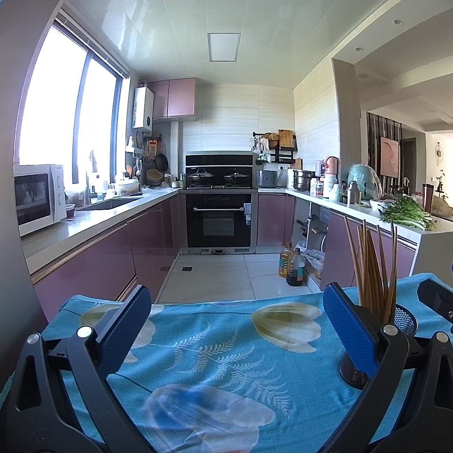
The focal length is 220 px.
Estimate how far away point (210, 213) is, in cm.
242.1
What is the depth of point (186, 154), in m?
2.643
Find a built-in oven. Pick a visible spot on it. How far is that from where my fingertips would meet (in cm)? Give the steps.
Where the fingertips would meet: pixel (236, 281), depth ~ 13.1 cm
Built-in oven: pixel (221, 219), depth ~ 244.6 cm
Forward = object depth - fingertip depth = 244.6 - 13.1 = 231.5 cm
Right of the fingertips ~ -16.9 cm
Down from the fingertips ~ -10.5 cm
Distance = sqrt(forward**2 + right**2 + down**2) = sqrt(231.5**2 + (-16.9)**2 + (-10.5)**2) = 232.4 cm
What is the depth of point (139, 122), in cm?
205.5
